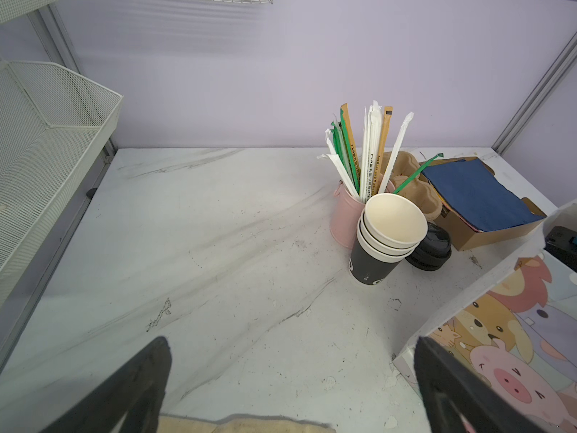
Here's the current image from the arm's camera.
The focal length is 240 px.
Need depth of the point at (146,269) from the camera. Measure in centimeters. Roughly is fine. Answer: 42cm
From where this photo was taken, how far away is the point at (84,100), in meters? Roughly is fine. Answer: 0.39m
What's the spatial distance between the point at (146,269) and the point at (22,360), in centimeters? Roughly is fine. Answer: 17cm
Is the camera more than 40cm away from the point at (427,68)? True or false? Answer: true
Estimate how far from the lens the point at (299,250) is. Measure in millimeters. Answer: 462mm
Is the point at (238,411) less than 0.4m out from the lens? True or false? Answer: true
